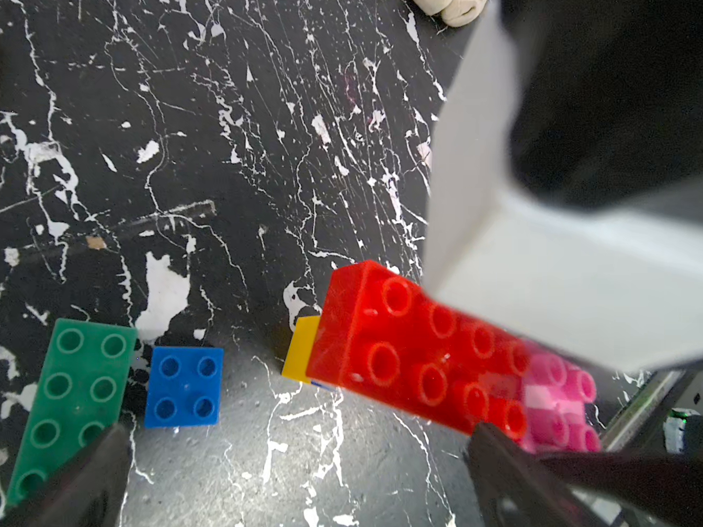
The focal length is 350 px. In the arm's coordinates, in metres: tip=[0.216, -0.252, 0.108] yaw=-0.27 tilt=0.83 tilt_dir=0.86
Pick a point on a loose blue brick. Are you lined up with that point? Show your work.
Loose blue brick: pixel (185, 388)
Going straight down, the gripper lands at: (222, 398)
Offset right in the image ~ -0.022 m
Offset up in the image ~ 0.006 m
Image right, in the arm's axes = (cos(yaw), sin(yaw)) = (cos(-0.27), sin(-0.27)) = (0.964, -0.267)
Image up, in the arm's axes = (-sin(yaw), cos(yaw)) = (0.267, 0.964)
Move = offset right * image right + offset up * image up = -0.022 * (0.964, -0.267) + 0.006 * (0.267, 0.964) = (-0.020, 0.012) m
Goal = tip + move = (0.216, -0.252) + (-0.020, 0.012) = (0.196, -0.240) m
Distance to move = sqrt((-0.020)**2 + 0.012**2) = 0.023 m
Lined up (within 0.02 m)? 0.023 >= 0.02, so no
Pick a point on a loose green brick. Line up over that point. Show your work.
Loose green brick: pixel (70, 393)
Going straight down, the gripper lands at: (222, 398)
Offset right in the image ~ -0.065 m
Offset up in the image ~ 0.007 m
Image right, in the arm's axes = (cos(yaw), sin(yaw)) = (cos(-0.27), sin(-0.27)) = (0.964, -0.267)
Image up, in the arm's axes = (-sin(yaw), cos(yaw)) = (0.267, 0.964)
Move = offset right * image right + offset up * image up = -0.065 * (0.964, -0.267) + 0.007 * (0.267, 0.964) = (-0.061, 0.024) m
Goal = tip + move = (0.216, -0.252) + (-0.061, 0.024) = (0.155, -0.228) m
Distance to move = sqrt((-0.061)**2 + 0.024**2) = 0.066 m
Lined up before moving (within 0.02 m)? 0.066 >= 0.02, so no
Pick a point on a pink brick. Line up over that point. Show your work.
Pink brick: pixel (562, 404)
Going straight down, the gripper lands at: (222, 398)
Offset right in the image ~ 0.076 m
Offset up in the image ~ 0.007 m
Image right, in the arm's axes = (cos(yaw), sin(yaw)) = (cos(-0.27), sin(-0.27)) = (0.964, -0.267)
Image up, in the arm's axes = (-sin(yaw), cos(yaw)) = (0.267, 0.964)
Move = offset right * image right + offset up * image up = 0.076 * (0.964, -0.267) + 0.007 * (0.267, 0.964) = (0.075, -0.014) m
Goal = tip + move = (0.216, -0.252) + (0.075, -0.014) = (0.291, -0.266) m
Distance to move = sqrt(0.075**2 + (-0.014)**2) = 0.076 m
Lined up before moving (within 0.02 m)? 0.076 >= 0.02, so no
